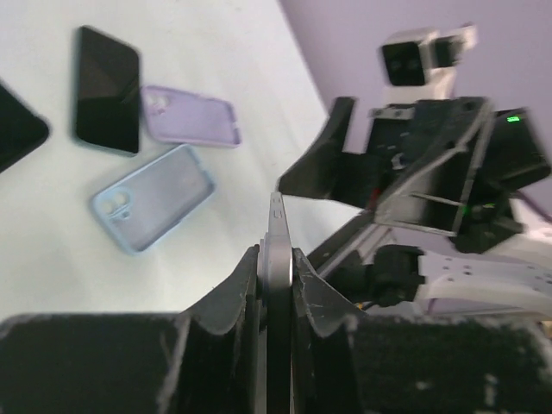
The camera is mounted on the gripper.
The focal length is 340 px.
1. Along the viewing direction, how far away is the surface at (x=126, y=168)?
Close to 37.0 centimeters.
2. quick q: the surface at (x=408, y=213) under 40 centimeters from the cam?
Yes
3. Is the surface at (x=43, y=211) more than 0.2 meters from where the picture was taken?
Yes
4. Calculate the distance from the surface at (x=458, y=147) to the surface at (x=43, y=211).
That's roughly 34.0 centimeters.
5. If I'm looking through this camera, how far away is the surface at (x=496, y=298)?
It's about 47.1 centimeters away.
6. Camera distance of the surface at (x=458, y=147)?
Maybe 22.6 centimeters.
